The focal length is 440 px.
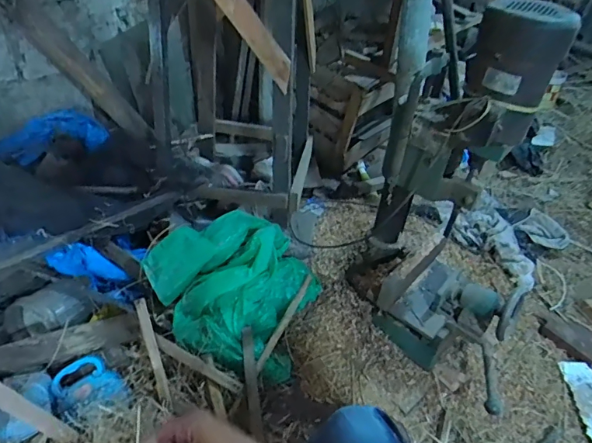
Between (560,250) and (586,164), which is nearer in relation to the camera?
(560,250)

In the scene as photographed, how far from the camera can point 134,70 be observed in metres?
1.315

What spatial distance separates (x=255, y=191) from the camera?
1.224 m

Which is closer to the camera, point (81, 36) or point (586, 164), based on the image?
point (81, 36)

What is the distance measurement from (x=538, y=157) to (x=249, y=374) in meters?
1.706

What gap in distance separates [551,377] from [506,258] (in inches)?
14.40

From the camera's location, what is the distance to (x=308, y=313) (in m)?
1.112

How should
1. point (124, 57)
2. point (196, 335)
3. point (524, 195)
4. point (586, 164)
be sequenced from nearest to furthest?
point (196, 335) < point (124, 57) < point (524, 195) < point (586, 164)

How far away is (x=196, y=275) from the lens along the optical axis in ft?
3.199

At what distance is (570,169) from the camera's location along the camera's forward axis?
1.994 meters

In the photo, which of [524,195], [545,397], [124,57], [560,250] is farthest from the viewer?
[524,195]

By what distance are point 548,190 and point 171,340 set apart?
5.267 ft

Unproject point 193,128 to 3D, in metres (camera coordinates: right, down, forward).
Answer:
(-0.342, -0.309, 1.476)

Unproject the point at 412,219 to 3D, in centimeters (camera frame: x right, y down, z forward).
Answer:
(35.1, -0.5, 134.4)

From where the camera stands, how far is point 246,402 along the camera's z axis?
904 mm

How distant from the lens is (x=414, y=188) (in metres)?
0.915

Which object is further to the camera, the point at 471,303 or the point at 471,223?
the point at 471,223

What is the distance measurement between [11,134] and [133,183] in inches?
15.57

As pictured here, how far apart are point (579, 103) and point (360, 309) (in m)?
2.056

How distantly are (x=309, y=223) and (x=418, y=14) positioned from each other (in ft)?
2.166

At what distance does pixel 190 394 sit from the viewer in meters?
0.896

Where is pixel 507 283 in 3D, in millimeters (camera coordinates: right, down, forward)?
(600, 176, 1259)

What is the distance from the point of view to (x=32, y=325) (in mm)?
1038
